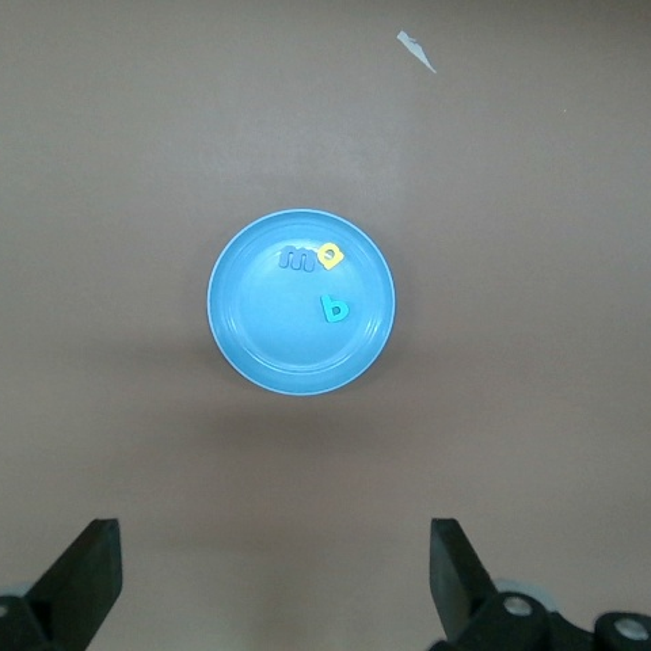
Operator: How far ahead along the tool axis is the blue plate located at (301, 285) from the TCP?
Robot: approximately 40.7 centimetres
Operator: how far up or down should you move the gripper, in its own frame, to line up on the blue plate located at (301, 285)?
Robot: up by 7.6 centimetres
